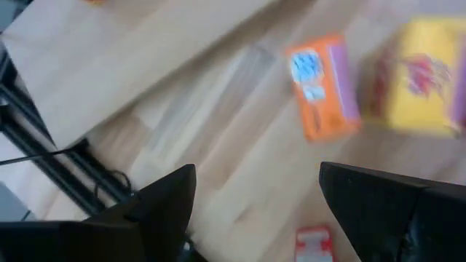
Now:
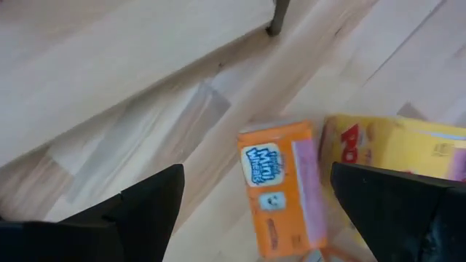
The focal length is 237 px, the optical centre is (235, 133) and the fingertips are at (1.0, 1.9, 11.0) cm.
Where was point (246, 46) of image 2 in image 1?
[286, 7]
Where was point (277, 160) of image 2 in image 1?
[317, 62]
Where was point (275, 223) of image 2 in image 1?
[317, 110]
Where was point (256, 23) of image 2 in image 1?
out of view
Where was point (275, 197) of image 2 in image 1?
[317, 90]
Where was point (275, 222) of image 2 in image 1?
[317, 109]
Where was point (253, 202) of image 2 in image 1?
[300, 96]
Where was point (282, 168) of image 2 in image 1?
[321, 68]
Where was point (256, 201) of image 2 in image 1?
[302, 94]
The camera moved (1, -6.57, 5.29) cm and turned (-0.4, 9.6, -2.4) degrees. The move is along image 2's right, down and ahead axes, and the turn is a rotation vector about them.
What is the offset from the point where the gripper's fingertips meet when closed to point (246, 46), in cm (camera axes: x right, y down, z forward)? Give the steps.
Match in image 1: (286, 7)
Lens distortion: small
Corrected for the turn = (286, 7) rotated by (0.4, -9.6, 2.4) degrees = (251, 9)
Parallax in y = 9 - 46 = -37 px
Pixels from centre = 9 - 133 = -124 px
Depth = (focal length * move down - pixels from centre * move ahead) / parallax = (237 * (-6.57) - (-124) * 5.29) / (-37) = (-1557.09 - (-655.96)) / (-37) = -901.13 / (-37) = 24.4 cm
Right of the camera = (x - centre x) * depth / focal length = (246 - 235) * 24.4 / 237 = 1.1 cm
Down from the camera = (y - centre y) * depth / focal length = (46 - 133) * 24.4 / 237 = -9.0 cm
Offset = (right, down, depth) - fingertips = (1.1, -9.0, 24.4) - (1.0, 1.9, 11.0) = (0.1, -10.9, 13.4) cm
Is that point where the fingertips would close? no
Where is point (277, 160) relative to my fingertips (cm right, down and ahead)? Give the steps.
Match in image 1: (317, 62)
Lens distortion: small
Corrected for the turn = (317, 62) rotated by (0.4, -9.6, 2.4) degrees = (277, 66)
Parallax in y = 66 - 160 = -94 px
Pixels from centre = 66 - 133 = -67 px
Depth = (focal length * move down - pixels from centre * move ahead) / parallax = (237 * (-6.57) - (-67) * 5.29) / (-94) = (-1557.09 - (-354.43)) / (-94) = -1202.66 / (-94) = 12.8 cm
Right of the camera = (x - centre x) * depth / focal length = (277 - 235) * 12.8 / 237 = 2.3 cm
Down from the camera = (y - centre y) * depth / focal length = (160 - 133) * 12.8 / 237 = 1.5 cm
Offset = (right, down, depth) - fingertips = (2.3, 1.5, 12.8) - (1.0, 1.9, 11.0) = (1.3, -0.4, 1.8) cm
Is that point where the fingertips would close? no
